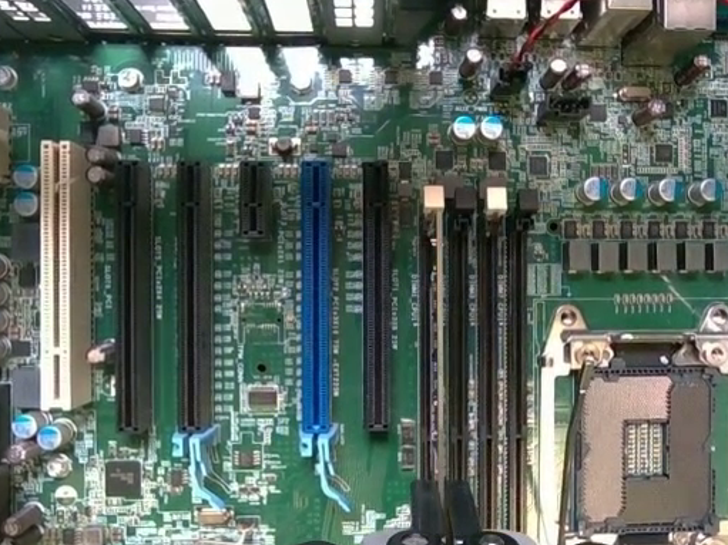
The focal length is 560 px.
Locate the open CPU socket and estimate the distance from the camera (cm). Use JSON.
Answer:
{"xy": [648, 438], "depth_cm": 19.2}

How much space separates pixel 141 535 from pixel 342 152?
14.9 cm

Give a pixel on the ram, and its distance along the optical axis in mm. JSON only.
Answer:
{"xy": [438, 353], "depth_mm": 188}

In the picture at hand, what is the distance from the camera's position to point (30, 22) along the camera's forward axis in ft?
0.613

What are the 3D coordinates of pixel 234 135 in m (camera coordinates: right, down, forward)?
(-0.045, -0.047, 0.198)

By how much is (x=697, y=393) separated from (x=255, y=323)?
15.9 centimetres

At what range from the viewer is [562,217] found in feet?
0.643

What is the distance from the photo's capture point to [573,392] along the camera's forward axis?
0.633 ft

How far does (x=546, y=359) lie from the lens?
194 mm

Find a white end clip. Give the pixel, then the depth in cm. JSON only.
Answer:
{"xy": [435, 201], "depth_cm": 17.8}

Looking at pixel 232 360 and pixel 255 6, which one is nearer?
pixel 255 6

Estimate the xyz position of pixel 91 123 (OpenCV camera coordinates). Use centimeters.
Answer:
(-9.3, -5.1, 19.8)

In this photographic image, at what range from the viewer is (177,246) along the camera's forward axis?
0.638ft

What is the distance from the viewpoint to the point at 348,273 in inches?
7.72

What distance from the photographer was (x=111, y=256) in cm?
19.6

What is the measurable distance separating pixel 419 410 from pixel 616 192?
0.103m

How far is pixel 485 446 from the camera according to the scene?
192mm

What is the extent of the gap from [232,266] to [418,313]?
6.6 centimetres

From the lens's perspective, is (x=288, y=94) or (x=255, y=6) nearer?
(x=255, y=6)
